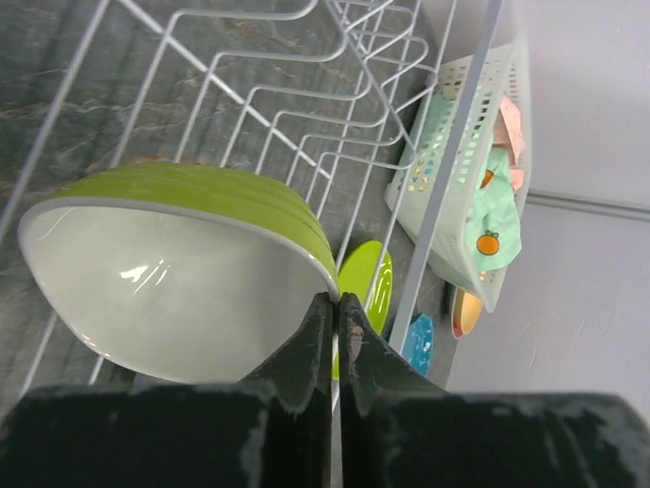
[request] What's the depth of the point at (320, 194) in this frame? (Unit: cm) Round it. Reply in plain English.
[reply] The point at (320, 194) is at a depth of 39 centimetres.
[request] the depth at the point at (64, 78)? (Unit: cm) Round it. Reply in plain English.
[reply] The z-distance from the camera to the point at (64, 78) is 20 centimetres.
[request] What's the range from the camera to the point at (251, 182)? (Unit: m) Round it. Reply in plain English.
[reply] Seen from the camera, the point at (251, 182) lies at a depth of 0.15 metres.
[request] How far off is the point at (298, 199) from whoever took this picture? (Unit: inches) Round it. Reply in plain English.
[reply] The camera is separated from the point at (298, 199) by 6 inches.
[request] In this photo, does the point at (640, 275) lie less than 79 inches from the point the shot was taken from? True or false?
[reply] True.
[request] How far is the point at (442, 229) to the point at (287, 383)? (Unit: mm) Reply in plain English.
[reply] The distance separating the point at (442, 229) and the point at (287, 383) is roughly 392 millimetres.
